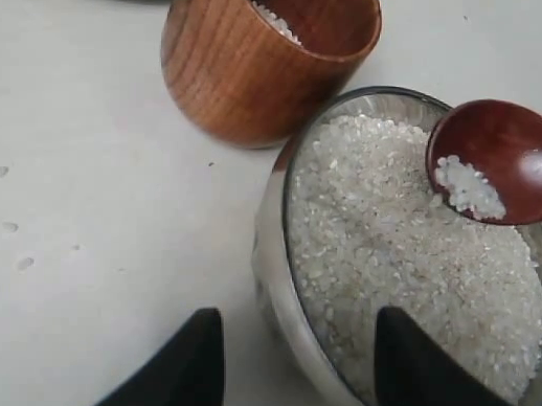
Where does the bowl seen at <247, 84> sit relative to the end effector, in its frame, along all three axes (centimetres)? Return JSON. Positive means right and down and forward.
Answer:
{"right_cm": -1.8, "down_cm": -4.9, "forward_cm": 8.8}
